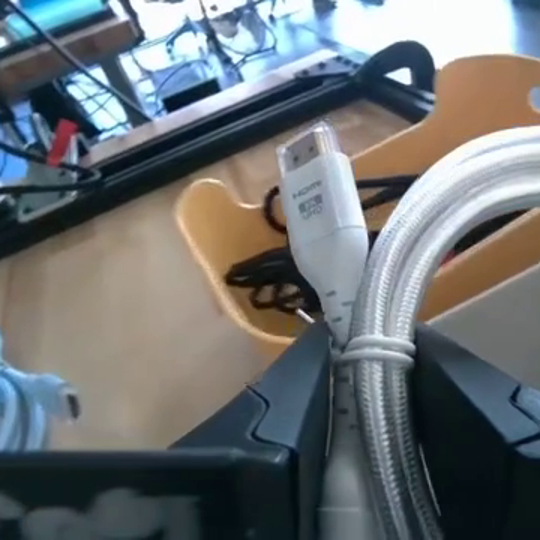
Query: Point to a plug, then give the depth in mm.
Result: (x=311, y=189), 118 mm
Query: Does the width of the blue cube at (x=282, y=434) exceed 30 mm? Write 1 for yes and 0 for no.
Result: not in frame
